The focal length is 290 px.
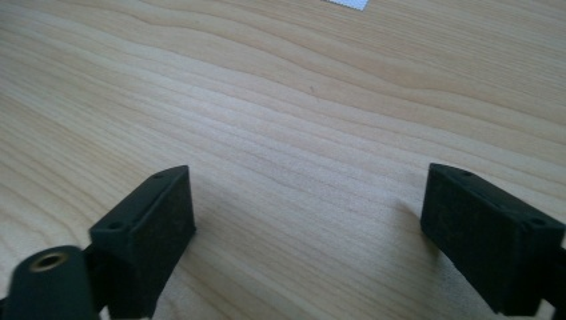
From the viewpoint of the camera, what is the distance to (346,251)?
0.321ft

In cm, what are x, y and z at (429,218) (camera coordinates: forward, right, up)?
(9.0, 4.5, -1.8)

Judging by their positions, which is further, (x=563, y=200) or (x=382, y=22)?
(x=382, y=22)

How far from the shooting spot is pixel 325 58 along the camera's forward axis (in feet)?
0.46

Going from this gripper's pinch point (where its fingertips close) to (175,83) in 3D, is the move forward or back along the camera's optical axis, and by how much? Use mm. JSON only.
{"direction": "forward", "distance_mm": 21}

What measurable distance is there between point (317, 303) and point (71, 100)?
0.13 meters

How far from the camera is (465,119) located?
0.12 meters

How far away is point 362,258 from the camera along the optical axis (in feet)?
0.32

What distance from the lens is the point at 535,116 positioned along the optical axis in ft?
0.41

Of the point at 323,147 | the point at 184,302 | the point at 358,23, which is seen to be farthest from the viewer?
the point at 358,23

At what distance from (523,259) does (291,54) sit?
120 mm

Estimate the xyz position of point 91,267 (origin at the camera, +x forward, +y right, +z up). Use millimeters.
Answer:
(58, -39, -22)

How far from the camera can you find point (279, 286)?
93mm

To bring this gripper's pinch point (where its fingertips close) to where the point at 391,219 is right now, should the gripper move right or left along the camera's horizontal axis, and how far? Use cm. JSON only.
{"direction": "right", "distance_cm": 3.0}

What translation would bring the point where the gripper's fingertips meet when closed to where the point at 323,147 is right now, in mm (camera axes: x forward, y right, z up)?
(5, 8, 12)

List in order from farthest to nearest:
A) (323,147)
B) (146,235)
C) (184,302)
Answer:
(323,147), (184,302), (146,235)

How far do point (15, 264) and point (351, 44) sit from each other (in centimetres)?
16.3

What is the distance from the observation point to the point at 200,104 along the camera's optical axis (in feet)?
0.42

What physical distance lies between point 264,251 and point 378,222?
4.1 cm

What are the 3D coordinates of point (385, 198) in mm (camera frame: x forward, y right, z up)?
(107, 38, -14)

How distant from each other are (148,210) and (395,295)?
3.06 inches

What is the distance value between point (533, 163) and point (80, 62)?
0.20 metres

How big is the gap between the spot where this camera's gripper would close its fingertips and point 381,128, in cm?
3.9

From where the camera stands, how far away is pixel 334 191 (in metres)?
0.11

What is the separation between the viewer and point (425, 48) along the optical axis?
5.71 inches

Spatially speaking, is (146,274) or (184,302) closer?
(146,274)

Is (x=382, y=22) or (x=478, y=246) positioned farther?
(x=382, y=22)
